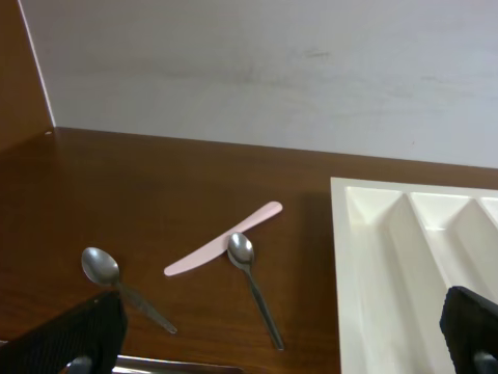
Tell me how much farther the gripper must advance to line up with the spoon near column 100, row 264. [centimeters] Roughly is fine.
Around 18 centimeters forward.
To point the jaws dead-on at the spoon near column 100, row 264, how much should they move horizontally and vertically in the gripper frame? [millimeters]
Aligning the claw with the spoon near column 100, row 264 in the end effector's frame takes 178 millimeters to the left and 134 millimeters down.
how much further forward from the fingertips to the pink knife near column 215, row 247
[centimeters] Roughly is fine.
That'd be 23 centimeters.
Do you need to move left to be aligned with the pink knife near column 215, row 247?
yes
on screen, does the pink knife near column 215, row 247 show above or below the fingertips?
In the picture, the pink knife near column 215, row 247 is above the fingertips.
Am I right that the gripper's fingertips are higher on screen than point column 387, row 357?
Yes.
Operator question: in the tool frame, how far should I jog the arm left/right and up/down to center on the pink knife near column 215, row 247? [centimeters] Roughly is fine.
Go 8 centimeters to the left and 15 centimeters down.
